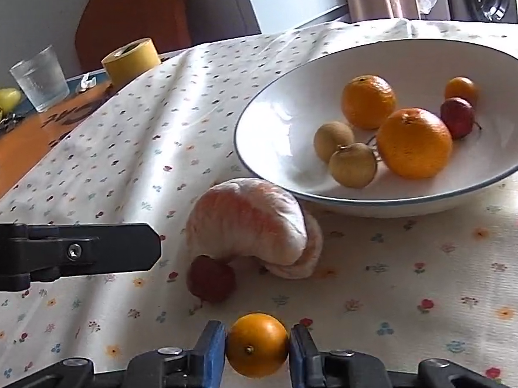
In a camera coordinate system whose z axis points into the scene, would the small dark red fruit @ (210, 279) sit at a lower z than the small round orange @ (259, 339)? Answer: No.
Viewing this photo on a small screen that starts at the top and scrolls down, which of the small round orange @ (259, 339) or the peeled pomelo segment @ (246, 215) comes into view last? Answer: The small round orange.
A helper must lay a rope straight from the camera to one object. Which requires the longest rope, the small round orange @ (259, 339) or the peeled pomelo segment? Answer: The peeled pomelo segment.
